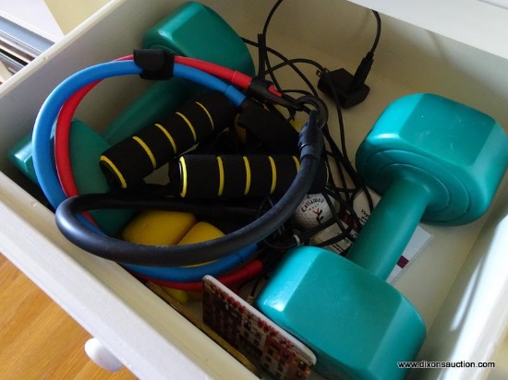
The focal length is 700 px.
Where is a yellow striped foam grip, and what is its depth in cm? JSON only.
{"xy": [237, 174], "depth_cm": 62.3}
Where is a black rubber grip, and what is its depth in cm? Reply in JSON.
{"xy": [166, 139], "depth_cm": 63.9}
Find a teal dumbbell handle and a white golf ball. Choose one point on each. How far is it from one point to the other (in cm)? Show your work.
Teal dumbbell handle: pixel (390, 227), depth ≈ 64.3 cm
White golf ball: pixel (313, 210), depth ≈ 67.1 cm
Offset in the image plane ≈ 6.9 cm
Depth offset = 67.1 − 64.3 = 2.8 cm
Total distance = √(offset in the image plane² + depth offset²) = √(6.9² + 2.8²) = 7.4 cm
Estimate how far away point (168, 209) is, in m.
0.64
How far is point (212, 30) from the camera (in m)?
0.72
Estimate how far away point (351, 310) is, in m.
0.55
